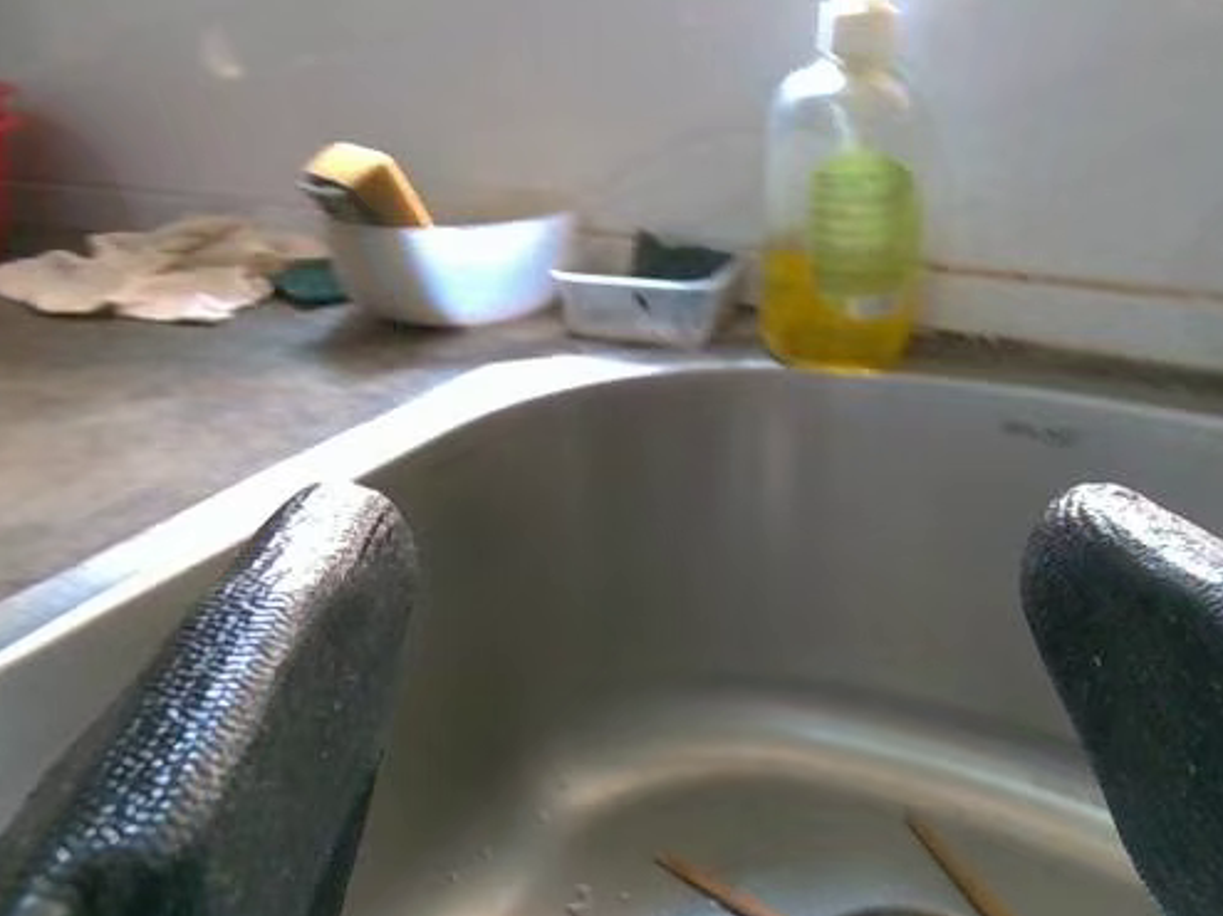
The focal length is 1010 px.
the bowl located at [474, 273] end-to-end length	11.0 cm.
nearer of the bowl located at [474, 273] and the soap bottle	The soap bottle.
